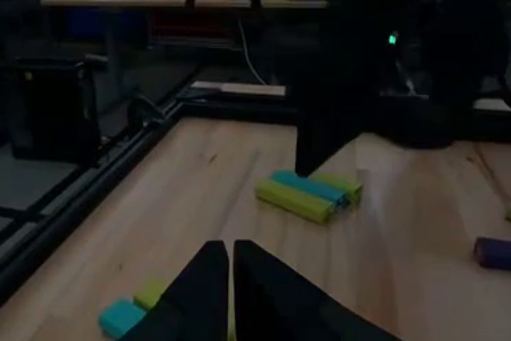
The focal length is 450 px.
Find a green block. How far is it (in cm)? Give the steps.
Location: (301, 204)
Opposite edges: (255, 187), (330, 215)
Apparent size = √((330 − 255)² + (215 − 187)²) = 80 px
Physical size ≈ 7.9 cm
Distance from the camera = focal length × physical size / apparent size = 450 × 7.9 / 80 = 44.4 cm
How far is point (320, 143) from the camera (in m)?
0.384
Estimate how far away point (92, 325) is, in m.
0.310
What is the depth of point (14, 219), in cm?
198.9
